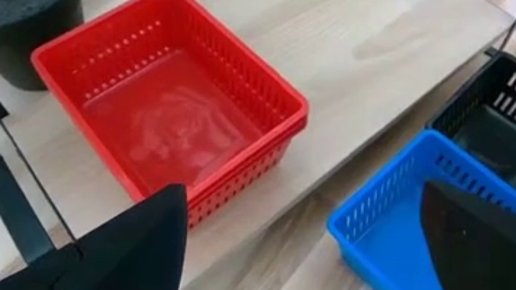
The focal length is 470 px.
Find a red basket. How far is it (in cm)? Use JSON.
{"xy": [168, 94], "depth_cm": 35.7}
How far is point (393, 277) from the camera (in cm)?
34.0
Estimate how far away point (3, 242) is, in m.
0.36
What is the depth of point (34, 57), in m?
0.31
